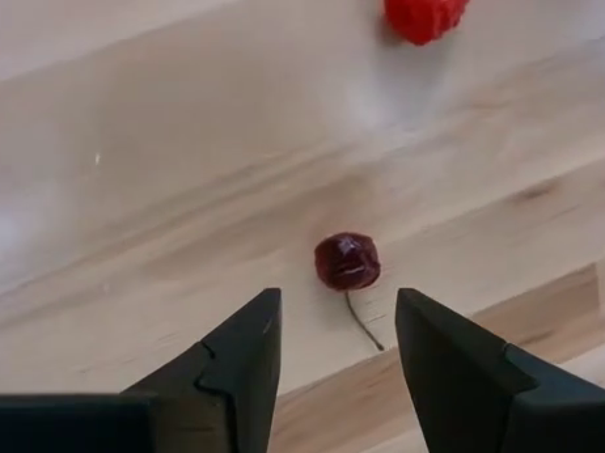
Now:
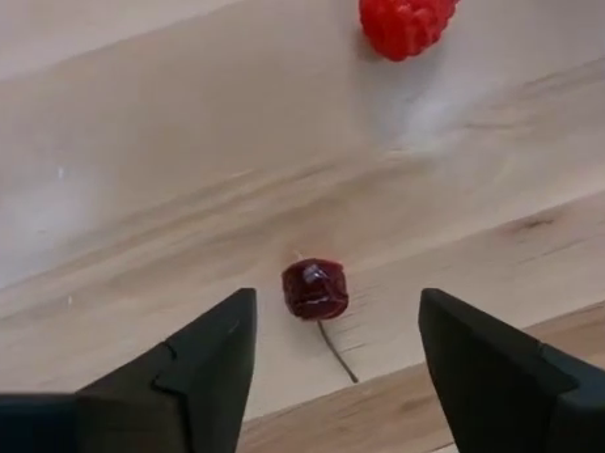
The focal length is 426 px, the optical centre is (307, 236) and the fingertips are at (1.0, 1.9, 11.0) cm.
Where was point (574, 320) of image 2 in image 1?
[569, 281]
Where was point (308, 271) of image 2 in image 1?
[343, 243]
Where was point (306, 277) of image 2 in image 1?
[342, 248]
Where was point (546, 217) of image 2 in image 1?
[544, 188]
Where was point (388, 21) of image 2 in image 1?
[417, 6]
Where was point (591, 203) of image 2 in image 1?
[581, 174]
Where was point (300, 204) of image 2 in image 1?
[328, 182]
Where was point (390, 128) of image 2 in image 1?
[407, 109]
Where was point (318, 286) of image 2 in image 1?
[353, 256]
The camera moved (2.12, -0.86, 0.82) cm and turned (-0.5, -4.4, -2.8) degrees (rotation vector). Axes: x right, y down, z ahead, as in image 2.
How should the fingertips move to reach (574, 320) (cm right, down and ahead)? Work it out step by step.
Match in image 1: (569, 281)
Lens distortion: small
With the camera's turn undone = (569, 281) rotated by (0.5, 4.4, 2.8) degrees = (613, 294)
Parallax in x = 613 - 574 = 39 px
Pixels from centre = 613 - 307 = 306 px
Depth = (focal length × move right - pixels from centre × move ahead) / parallax = (426 × 2.12 - 306 × 0.82) / 39 = (903.12 - 250.92) / 39 = 652.2 / 39 = 16.7 cm
Right of the camera = (x - centre x) × depth / focal length = (574 - 307) × 16.7 / 426 = 10.5 cm
Down from the camera = (y - centre y) × depth / focal length = (320 - 236) × 16.7 / 426 = 3.3 cm
From the fingertips = (right, down, depth) - fingertips = (10.5, 3.3, 16.7) - (1.0, 1.9, 11.0) = (9.5, 1.4, 5.7) cm
Would closing now pinch that exact spot? no
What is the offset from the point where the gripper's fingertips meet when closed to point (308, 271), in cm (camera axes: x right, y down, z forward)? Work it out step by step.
Match in image 1: (343, 243)
Lens distortion: small
With the camera's turn undone = (343, 243) rotated by (0.5, 4.4, 2.8) degrees = (376, 242)
Parallax in x = 376 - 308 = 68 px
Pixels from centre = 376 - 307 = 69 px
Depth = (focal length × move right - pixels from centre × move ahead) / parallax = (426 × 2.12 - 69 × 0.82) / 68 = (903.12 - 56.58) / 68 = 846.54 / 68 = 12.4 cm
Right of the camera = (x - centre x) × depth / focal length = (308 - 307) × 12.4 / 426 = 0.0 cm
Down from the camera = (y - centre y) × depth / focal length = (271 - 236) × 12.4 / 426 = 1.0 cm
From the fingertips = (right, down, depth) - fingertips = (0.0, 1.0, 12.4) - (1.0, 1.9, 11.0) = (-1.0, -0.9, 1.4) cm
Would closing now pinch that exact spot? no
